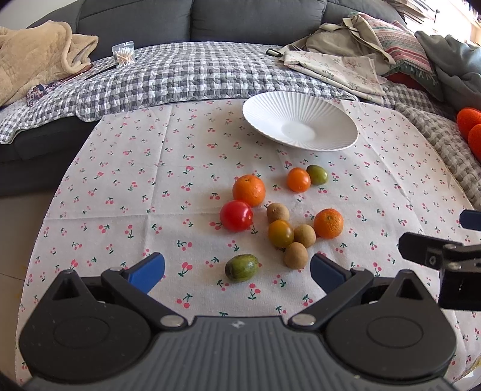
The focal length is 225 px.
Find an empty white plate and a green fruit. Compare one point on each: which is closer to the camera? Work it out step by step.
Empty white plate: pixel (330, 111), depth ~ 40.7 cm
Green fruit: pixel (241, 267), depth ~ 21.6 cm
Comparison: 21.6 < 40.7
Closer to the camera: green fruit
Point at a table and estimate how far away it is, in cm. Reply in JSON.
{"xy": [120, 186], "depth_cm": 30.4}
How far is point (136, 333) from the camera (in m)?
0.05
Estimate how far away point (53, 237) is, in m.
0.24
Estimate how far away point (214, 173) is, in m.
0.33
